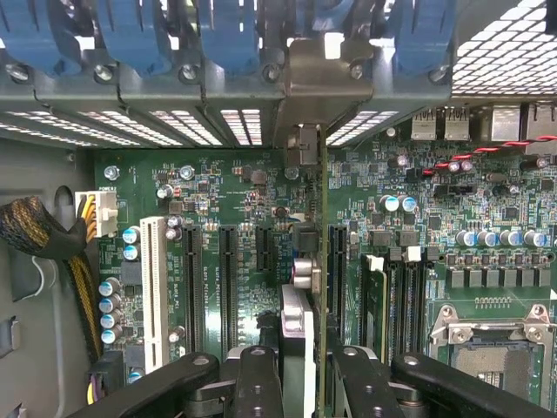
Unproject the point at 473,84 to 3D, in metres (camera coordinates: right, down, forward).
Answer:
(0.082, -0.054, 0.142)

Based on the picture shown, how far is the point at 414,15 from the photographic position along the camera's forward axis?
0.232 ft

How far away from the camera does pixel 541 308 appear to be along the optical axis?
0.204 meters

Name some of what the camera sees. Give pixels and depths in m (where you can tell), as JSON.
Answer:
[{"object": "motherboard", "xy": [227, 186], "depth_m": 0.194}, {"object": "gpu", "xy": [306, 262]}]

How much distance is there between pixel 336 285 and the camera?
0.639 feet

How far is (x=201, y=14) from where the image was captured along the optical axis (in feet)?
0.229

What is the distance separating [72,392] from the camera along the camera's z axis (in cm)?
18.1

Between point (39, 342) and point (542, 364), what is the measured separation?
277 millimetres

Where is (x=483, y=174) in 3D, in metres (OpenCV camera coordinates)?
(0.120, -0.022, 0.198)

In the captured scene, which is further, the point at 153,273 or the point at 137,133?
the point at 153,273

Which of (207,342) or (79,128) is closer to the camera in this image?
(79,128)

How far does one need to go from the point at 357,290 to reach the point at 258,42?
0.158 meters

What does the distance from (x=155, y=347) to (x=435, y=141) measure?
0.637 ft

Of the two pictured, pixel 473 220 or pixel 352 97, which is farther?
pixel 473 220

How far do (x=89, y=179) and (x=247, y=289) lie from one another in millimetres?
109

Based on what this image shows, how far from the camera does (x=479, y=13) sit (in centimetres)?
8.3

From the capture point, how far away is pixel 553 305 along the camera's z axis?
20.5 centimetres

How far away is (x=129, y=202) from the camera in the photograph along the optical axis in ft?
0.631
